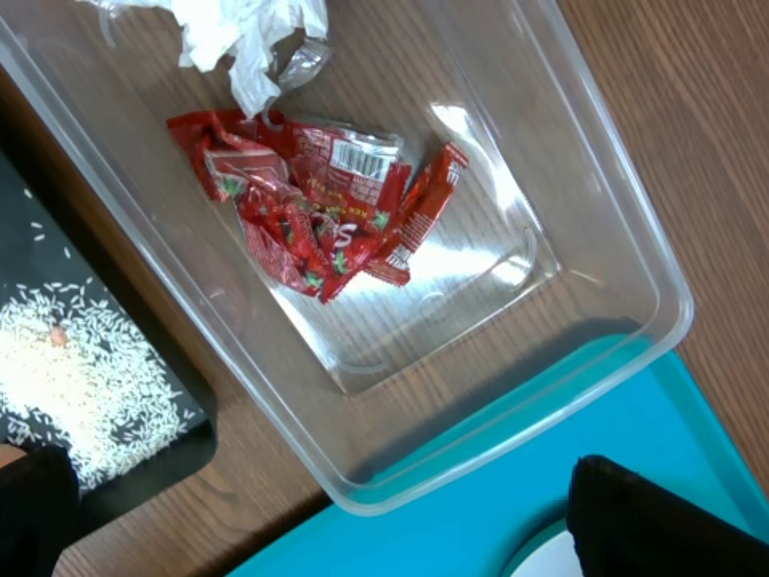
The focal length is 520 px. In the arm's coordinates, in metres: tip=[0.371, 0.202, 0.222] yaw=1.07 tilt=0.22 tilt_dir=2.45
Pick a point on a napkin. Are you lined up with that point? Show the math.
Napkin: at (242, 32)
Spot straight below the gripper: (306, 264)
Gap right in the image: about -0.030 m
Gap up in the image: about 0.113 m
Image right, in the arm's axes = (cos(yaw), sin(yaw)) = (cos(1.07), sin(1.07)) = (0.480, 0.877)
Image up, in the arm's axes = (-sin(yaw), cos(yaw)) = (-0.877, 0.480)
Move = gap right * image right + gap up * image up = -0.030 * (0.480, 0.877) + 0.113 * (-0.877, 0.480) = (-0.114, 0.028) m
New position = tip + move = (0.371, 0.202) + (-0.114, 0.028) = (0.257, 0.230) m
Distance to move = sqrt((-0.114)^2 + 0.028^2) = 0.117 m
Lined up (within 0.02 m)? 0.117 >= 0.02, so no
